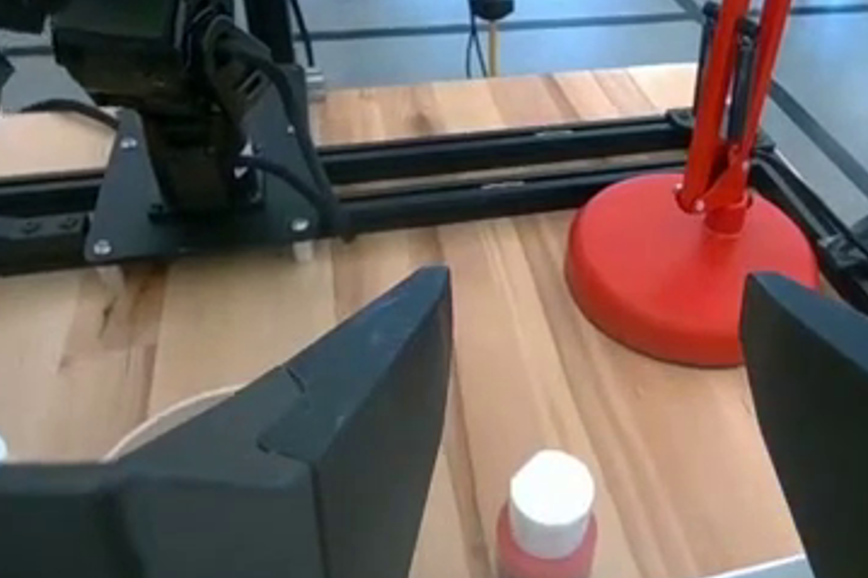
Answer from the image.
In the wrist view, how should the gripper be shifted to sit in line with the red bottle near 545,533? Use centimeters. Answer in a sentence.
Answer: Move 0.8 centimetres left and 12.6 centimetres down to align with the red bottle near 545,533.
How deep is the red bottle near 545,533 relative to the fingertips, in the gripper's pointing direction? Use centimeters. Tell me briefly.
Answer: 9.4 centimetres forward.
